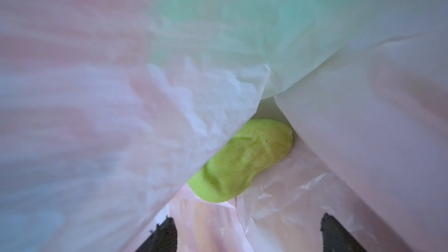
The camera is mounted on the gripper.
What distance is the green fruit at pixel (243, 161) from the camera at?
About 14.3 cm

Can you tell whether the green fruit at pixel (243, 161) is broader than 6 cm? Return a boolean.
False

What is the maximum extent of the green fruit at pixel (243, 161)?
About 8.2 cm

